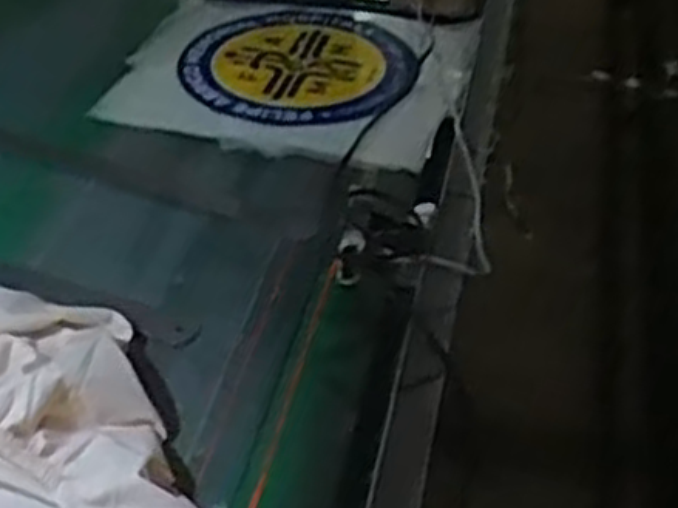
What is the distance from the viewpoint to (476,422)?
176.6cm

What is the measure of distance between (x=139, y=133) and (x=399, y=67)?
0.326 meters

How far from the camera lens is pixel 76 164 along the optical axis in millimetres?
1143

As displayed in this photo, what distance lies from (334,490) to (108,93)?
54.3cm

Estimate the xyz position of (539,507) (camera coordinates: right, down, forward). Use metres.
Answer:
(0.335, 0.423, 1.795)

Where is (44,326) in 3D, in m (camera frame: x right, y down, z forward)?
(-0.245, 0.060, 0.894)

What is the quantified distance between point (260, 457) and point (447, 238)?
0.306 meters

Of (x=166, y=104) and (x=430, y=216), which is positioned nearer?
(x=430, y=216)

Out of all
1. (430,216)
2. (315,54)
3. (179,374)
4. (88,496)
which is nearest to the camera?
(88,496)

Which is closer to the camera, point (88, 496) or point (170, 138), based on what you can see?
point (88, 496)

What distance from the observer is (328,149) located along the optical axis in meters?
1.155

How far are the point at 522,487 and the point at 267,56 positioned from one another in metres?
0.879

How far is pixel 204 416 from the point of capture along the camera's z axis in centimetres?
83.7

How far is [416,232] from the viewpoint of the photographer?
101.8cm

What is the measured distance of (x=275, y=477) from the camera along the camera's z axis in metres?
0.896

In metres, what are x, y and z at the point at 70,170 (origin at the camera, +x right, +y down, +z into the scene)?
(-0.284, -0.088, 1.142)

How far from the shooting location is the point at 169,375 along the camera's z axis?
0.885 meters

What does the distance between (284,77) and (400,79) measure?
0.447ft

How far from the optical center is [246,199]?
3.673 feet

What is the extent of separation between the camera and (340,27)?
139.2 centimetres

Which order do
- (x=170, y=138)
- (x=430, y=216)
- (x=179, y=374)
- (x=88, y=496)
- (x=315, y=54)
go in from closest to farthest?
(x=88, y=496) < (x=179, y=374) < (x=430, y=216) < (x=170, y=138) < (x=315, y=54)

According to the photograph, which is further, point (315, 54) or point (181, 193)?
point (315, 54)

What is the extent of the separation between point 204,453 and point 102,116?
1.636ft
